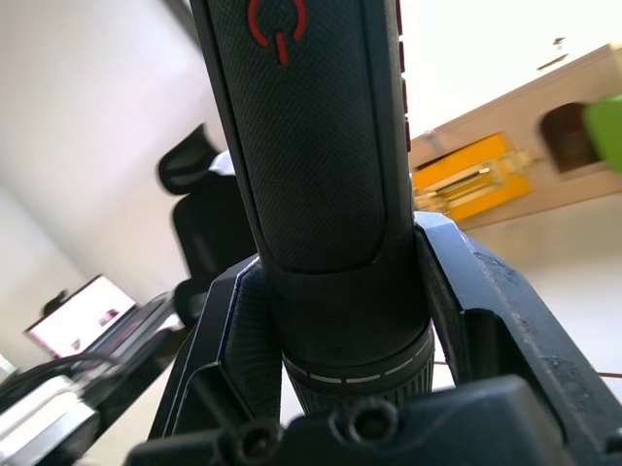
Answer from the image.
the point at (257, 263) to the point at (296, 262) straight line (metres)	0.018
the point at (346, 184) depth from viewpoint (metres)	0.064
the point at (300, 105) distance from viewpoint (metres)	0.059
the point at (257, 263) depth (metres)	0.086
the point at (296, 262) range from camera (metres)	0.071
